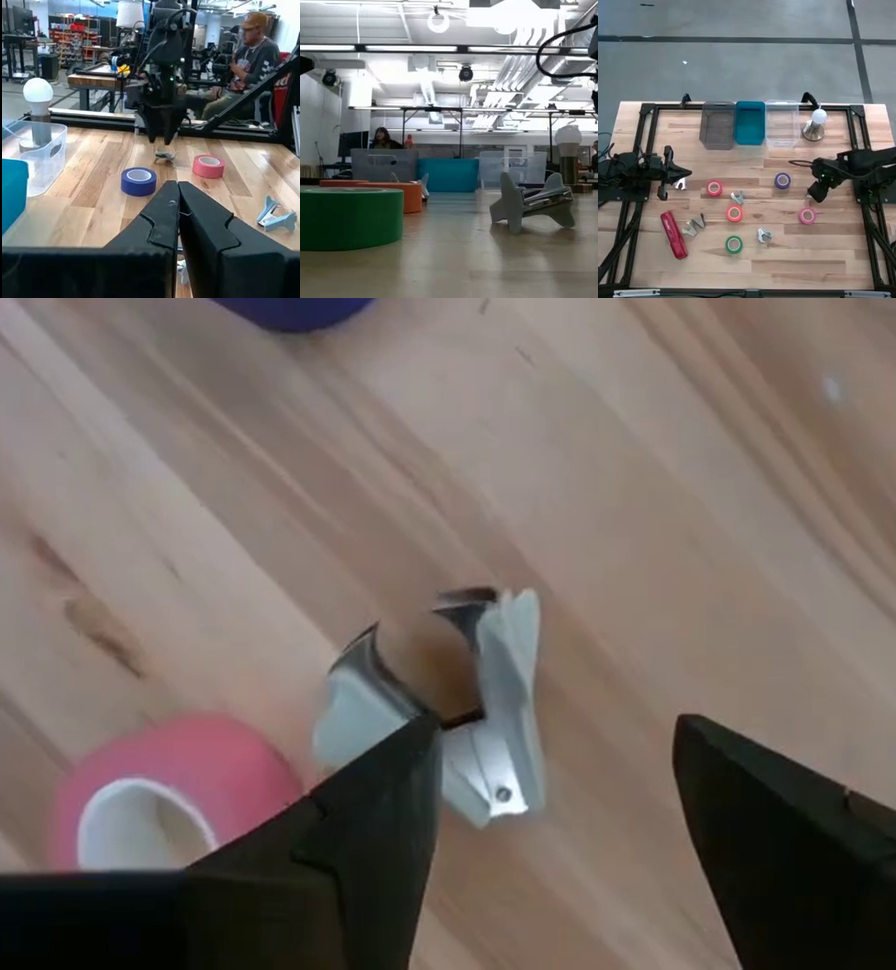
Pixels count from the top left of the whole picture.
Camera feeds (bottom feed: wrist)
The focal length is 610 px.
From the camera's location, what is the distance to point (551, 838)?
149mm

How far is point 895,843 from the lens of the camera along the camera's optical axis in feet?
0.185

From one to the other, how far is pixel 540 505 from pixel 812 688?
0.240ft

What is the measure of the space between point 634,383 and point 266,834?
114 mm

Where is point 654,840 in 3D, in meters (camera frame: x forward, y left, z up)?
(0.141, -0.050, -0.050)

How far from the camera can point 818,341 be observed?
11.4 centimetres

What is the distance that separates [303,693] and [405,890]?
0.091 metres

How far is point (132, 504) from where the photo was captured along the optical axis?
172mm

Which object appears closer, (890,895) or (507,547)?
(890,895)

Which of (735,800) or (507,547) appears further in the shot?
(507,547)

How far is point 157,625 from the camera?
0.176 metres

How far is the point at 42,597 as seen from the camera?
187 mm

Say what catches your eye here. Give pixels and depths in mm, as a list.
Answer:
- staple remover [510, 705]: 130 mm

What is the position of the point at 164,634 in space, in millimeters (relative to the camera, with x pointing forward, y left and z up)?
(176, 78, 0)

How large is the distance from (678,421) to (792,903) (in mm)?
98

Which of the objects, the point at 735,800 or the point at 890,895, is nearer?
the point at 890,895

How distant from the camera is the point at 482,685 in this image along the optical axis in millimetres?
129

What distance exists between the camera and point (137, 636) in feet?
0.588
